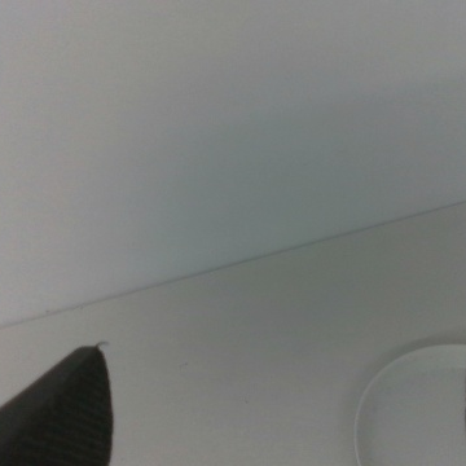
The distance separating the white bowl at pixel 413,408 from the fingertips is 41.5cm.
